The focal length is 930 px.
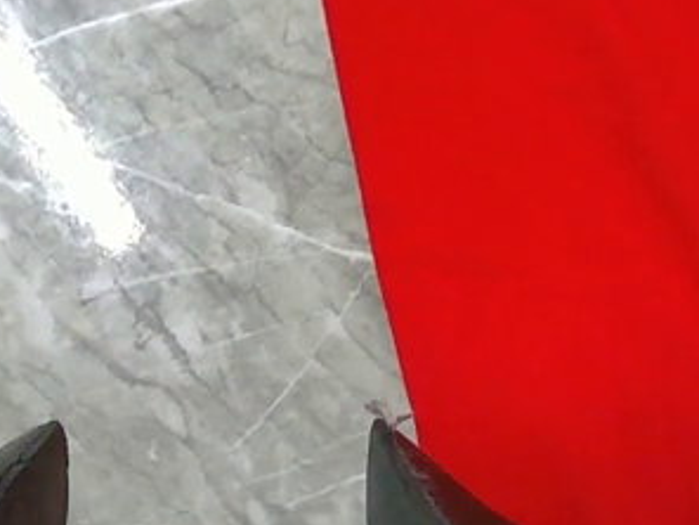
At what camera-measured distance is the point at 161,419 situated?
0.268m

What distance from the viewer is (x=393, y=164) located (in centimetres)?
25.0

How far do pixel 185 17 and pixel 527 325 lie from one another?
127 millimetres

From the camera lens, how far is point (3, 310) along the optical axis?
0.896 feet

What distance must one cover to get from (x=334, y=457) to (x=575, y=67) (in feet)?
0.399

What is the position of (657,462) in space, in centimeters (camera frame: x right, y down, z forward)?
(8.0, 5.2, 24.8)

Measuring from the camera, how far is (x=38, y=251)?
271 millimetres

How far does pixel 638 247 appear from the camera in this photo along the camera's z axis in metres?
0.245

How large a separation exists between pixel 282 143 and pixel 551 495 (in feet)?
0.395

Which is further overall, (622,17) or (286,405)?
(286,405)

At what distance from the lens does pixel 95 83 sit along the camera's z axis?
10.54 inches

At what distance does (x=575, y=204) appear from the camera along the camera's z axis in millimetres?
247

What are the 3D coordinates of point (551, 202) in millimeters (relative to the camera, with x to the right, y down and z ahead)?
(51, -15, 247)

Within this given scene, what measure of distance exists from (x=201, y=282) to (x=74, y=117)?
6.2cm

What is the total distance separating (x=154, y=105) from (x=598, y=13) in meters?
0.120

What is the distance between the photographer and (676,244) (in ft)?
0.800

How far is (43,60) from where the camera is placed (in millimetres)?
269

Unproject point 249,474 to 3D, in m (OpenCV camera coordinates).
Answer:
(-0.029, 0.062, 0.266)

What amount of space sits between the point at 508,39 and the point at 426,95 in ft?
0.080

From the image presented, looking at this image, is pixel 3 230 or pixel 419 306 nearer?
pixel 419 306

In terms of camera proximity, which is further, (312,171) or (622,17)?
(312,171)
